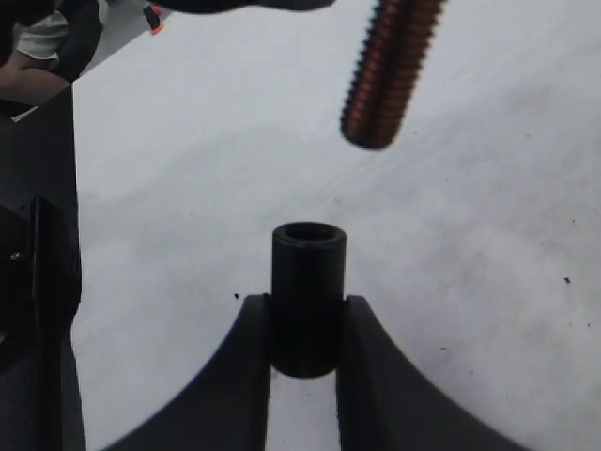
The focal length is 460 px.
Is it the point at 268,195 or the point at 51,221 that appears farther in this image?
the point at 51,221

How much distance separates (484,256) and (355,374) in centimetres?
17.3

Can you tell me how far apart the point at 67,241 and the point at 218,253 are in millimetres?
169

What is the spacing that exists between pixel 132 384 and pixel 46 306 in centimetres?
12.7

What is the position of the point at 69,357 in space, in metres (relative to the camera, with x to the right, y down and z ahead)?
(-0.162, 0.104, 0.319)

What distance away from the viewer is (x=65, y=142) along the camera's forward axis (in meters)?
0.508

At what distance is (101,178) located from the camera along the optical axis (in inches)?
17.06

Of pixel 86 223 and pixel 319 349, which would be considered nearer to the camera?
pixel 319 349

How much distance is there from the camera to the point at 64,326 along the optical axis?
339mm

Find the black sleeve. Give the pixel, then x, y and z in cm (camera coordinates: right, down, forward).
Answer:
(309, 292), at (0.1, 2.0, 10.4)

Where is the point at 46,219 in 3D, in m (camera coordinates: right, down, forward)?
(-0.237, 0.012, 0.425)

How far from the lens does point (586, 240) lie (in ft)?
0.717

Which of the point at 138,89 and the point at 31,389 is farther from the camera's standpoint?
the point at 138,89

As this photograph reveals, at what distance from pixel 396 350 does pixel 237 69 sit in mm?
397

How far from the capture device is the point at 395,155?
29.8 cm

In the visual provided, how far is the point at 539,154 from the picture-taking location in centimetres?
25.4

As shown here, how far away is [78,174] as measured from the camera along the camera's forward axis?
45.6 cm

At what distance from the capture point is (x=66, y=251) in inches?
15.45
